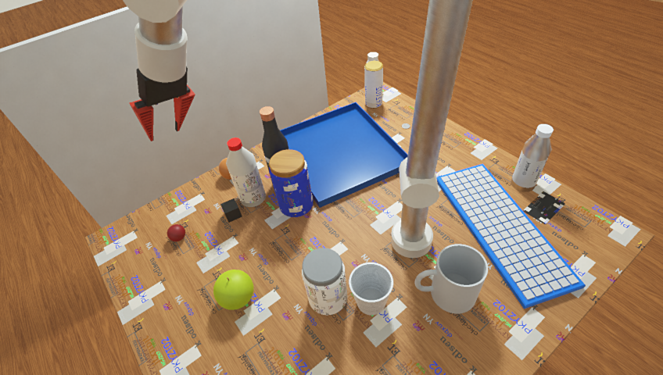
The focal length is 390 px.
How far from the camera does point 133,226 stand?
950mm

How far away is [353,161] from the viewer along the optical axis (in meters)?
1.04

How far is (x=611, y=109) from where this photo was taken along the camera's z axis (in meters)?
2.14

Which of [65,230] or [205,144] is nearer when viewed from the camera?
[205,144]

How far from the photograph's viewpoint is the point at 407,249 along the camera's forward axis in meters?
0.81

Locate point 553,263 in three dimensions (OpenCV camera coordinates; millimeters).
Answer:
(443, 152, 778)

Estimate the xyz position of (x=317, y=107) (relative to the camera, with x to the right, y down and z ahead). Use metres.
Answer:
(-0.058, -0.339, 1.655)

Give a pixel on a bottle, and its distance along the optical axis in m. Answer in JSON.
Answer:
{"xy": [532, 159], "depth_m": 0.853}

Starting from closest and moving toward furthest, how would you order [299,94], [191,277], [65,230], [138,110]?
[138,110] < [191,277] < [299,94] < [65,230]

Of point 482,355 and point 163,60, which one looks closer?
point 163,60

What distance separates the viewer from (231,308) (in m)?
0.75

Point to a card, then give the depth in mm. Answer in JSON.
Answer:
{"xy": [544, 207], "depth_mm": 889}

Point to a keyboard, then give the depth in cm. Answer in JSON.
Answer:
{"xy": [509, 237], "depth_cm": 82.6}

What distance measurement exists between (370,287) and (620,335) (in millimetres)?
1115

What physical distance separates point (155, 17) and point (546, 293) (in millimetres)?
780

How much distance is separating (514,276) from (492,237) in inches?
3.74

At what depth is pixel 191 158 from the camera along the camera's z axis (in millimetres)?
1399

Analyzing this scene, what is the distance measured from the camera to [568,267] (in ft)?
2.52

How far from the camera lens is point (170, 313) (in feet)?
2.58

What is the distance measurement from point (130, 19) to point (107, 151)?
0.40 m
